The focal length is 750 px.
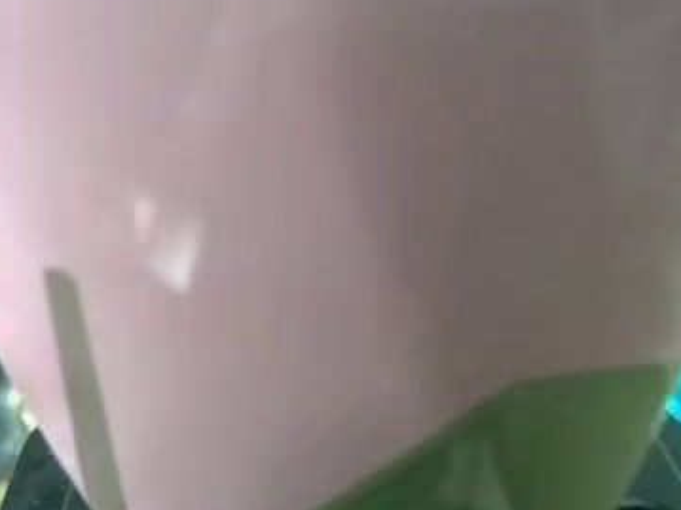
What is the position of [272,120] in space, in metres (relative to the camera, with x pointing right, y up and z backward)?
(-0.005, 0.010, -0.053)

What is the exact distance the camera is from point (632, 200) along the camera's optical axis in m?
0.059

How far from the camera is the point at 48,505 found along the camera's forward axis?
0.212 ft

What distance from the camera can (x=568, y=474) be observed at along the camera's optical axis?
6.7 cm

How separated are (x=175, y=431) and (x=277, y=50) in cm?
3.2

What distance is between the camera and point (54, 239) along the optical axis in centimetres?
6.1

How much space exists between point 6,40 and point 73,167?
1.2 cm

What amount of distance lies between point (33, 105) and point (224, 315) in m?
0.023

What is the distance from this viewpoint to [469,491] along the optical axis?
0.065 meters

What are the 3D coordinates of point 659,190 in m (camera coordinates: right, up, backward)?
(0.024, 0.005, -0.060)

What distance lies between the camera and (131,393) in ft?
0.202

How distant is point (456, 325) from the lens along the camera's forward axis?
5.9 centimetres

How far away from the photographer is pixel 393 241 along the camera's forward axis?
5.6 centimetres

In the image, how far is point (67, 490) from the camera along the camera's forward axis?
0.066 meters

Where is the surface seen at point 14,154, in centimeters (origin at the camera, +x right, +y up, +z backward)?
(-2.7, 0.8, -6.0)

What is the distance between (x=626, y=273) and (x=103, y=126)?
4.2 cm
